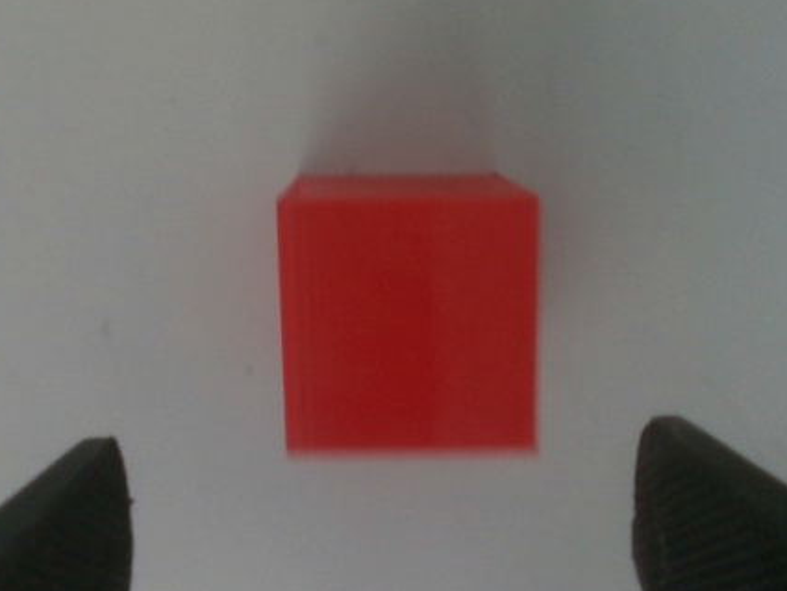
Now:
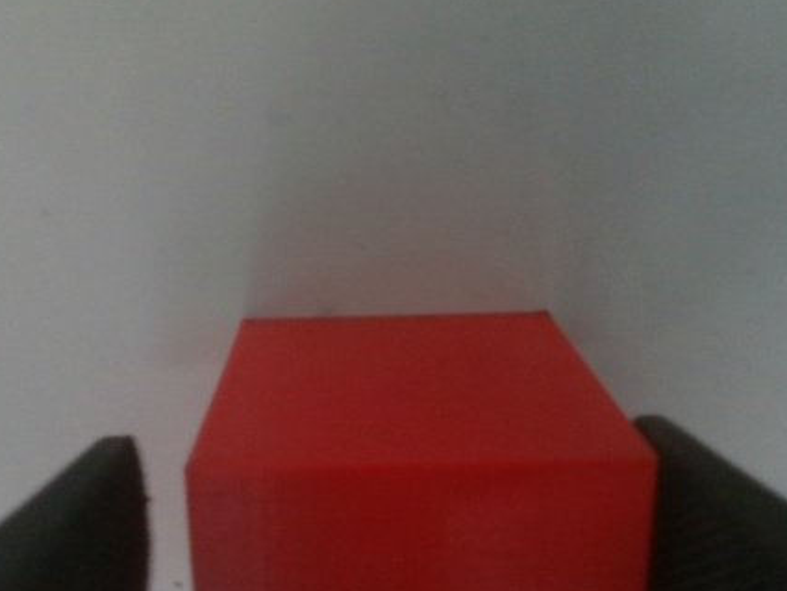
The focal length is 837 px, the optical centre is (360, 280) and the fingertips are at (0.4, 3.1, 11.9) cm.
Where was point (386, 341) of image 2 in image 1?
[390, 183]
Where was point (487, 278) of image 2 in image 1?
[456, 149]
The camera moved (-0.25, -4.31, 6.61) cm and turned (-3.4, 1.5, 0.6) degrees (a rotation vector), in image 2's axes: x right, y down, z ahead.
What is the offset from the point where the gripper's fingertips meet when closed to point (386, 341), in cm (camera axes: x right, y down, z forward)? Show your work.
Same point in image 1: (390, 183)
Lens distortion: small
Without the rotation = (390, 183) rotated by (3.4, -1.5, -0.6) degrees = (367, 132)
Disparity in y = 132 − 341 = -209 px
Pixels from centre = 132 − 280 = -148 px
Depth = (focal length × move down − pixels from centre × move ahead) / disparity = (837 × (-4.31) − (-148) × 6.61) / (-209) = (-3607.47 − (-978.28)) / (-209) = -2629.19 / (-209) = 12.6 cm
Right of the camera = (x − centre x) × depth / focal length = (386 − 360) × 12.6 / 837 = 0.4 cm
Down from the camera = (y − centre y) × depth / focal length = (341 − 280) × 12.6 / 837 = 0.9 cm
From the fingertips = (right, down, depth) − fingertips = (0.4, 0.9, 12.6) − (0.4, 3.1, 11.9) = (0.0, -2.2, 0.7) cm
Would the fingertips close on that exact spot? no
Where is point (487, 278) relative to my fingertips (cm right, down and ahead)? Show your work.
Same point in image 1: (456, 149)
Lens distortion: small
Without the rotation = (456, 149) rotated by (3.4, -1.5, -0.6) degrees = (433, 97)
Disparity in y = 97 − 278 = -181 px
Pixels from centre = 97 − 280 = -183 px
Depth = (focal length × move down − pixels from centre × move ahead) / disparity = (837 × (-4.31) − (-183) × 6.61) / (-181) = (-3607.47 − (-1209.63)) / (-181) = -2397.84 / (-181) = 13.2 cm
Right of the camera = (x − centre x) × depth / focal length = (487 − 360) × 13.2 / 837 = 2.0 cm
Down from the camera = (y − centre y) × depth / focal length = (278 − 280) × 13.2 / 837 = 0.0 cm
From the fingertips = (right, down, depth) − fingertips = (2.0, 0.0, 13.2) − (0.4, 3.1, 11.9) = (1.6, -3.1, 1.3) cm
Would the fingertips close on that exact spot? no
